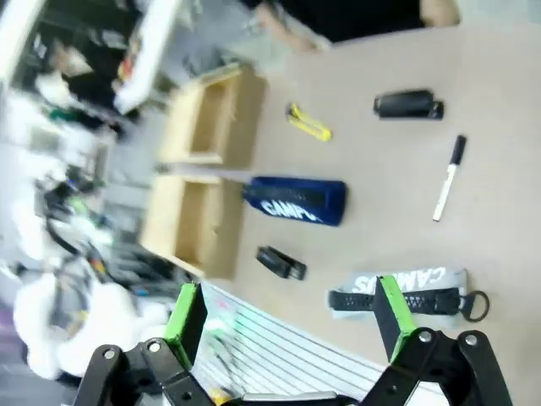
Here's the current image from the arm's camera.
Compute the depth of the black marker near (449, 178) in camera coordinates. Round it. Somewhere near 0.41 meters.
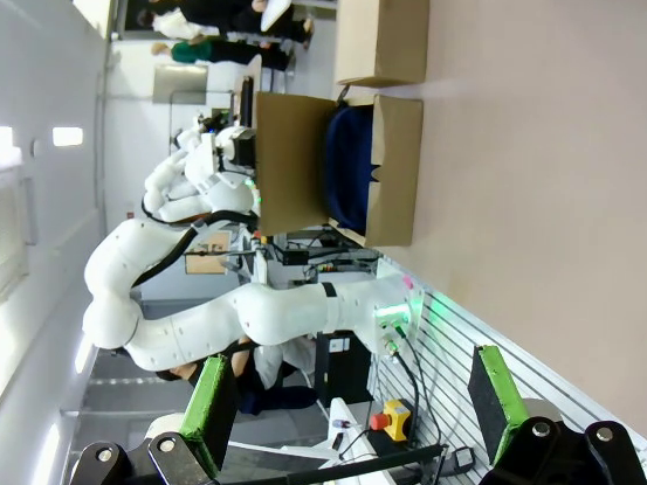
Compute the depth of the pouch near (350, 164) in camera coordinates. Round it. Somewhere near 0.72 meters.
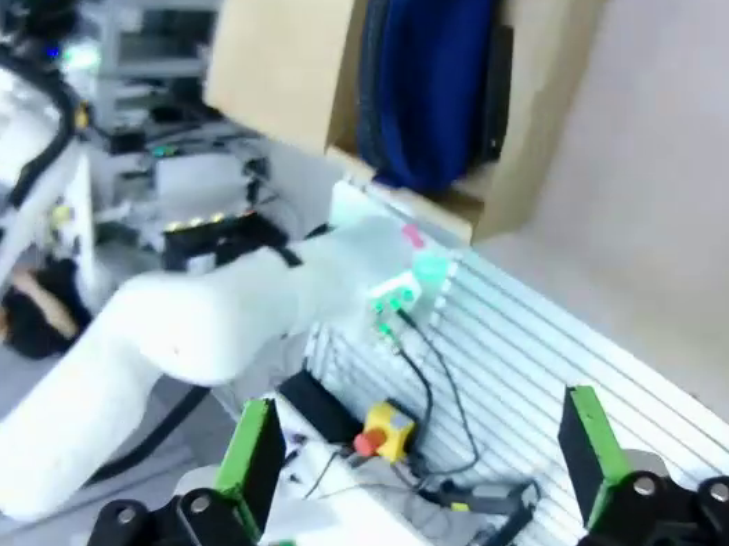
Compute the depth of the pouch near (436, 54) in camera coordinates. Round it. Somewhere near 0.36 meters.
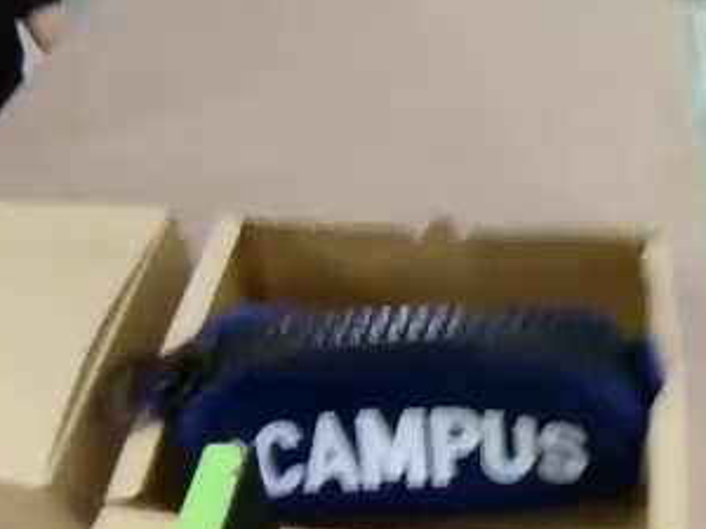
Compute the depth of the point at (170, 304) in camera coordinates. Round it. Somewhere near 0.49 meters.
